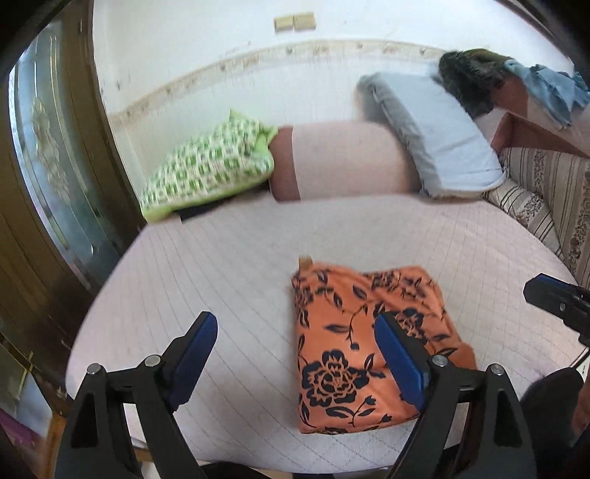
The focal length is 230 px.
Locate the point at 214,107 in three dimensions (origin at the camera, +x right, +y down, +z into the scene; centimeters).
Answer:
(-28.7, -52.9, 66.1)

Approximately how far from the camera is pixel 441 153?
1.238 feet

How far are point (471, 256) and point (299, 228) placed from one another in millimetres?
432

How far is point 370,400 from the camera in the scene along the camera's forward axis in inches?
7.99

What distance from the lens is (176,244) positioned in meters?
0.659

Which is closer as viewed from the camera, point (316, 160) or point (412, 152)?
point (412, 152)

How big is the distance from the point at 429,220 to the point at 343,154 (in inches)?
11.08

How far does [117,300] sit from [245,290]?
429 millimetres

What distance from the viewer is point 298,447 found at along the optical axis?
0.215 m

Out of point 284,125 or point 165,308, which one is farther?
point 284,125

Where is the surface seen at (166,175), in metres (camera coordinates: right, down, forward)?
(-0.424, -0.259, 0.642)

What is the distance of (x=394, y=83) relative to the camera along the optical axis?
43.5 cm

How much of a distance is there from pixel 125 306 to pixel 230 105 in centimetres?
73.0

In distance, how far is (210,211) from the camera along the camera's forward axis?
2.590ft

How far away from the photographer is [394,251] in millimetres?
457

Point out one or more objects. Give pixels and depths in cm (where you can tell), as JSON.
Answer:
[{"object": "grey-blue pillow", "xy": [439, 129], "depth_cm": 38.3}, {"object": "green patterned pillow", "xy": [210, 166], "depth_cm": 59.2}, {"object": "pink bolster", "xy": [347, 158], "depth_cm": 52.9}, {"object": "garment", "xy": [354, 346]}]

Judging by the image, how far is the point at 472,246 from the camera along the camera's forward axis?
401mm

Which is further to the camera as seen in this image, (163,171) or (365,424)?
(163,171)
